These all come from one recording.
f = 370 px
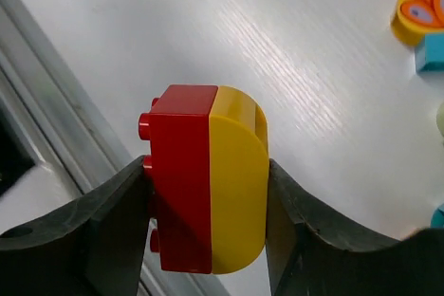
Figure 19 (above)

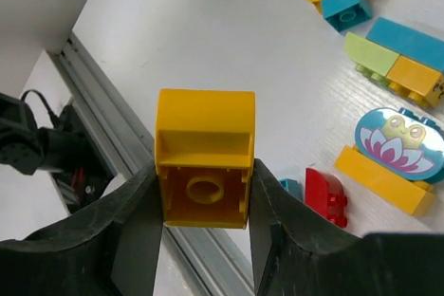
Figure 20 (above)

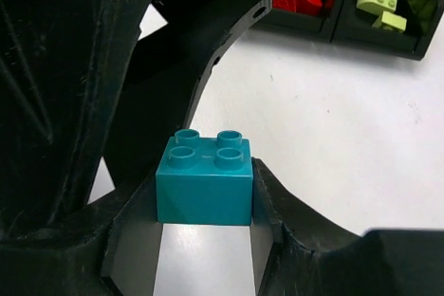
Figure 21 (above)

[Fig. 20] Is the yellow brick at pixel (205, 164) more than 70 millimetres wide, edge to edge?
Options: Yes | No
No
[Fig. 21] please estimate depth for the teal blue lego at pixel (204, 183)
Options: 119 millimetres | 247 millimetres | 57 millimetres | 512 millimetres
119 millimetres
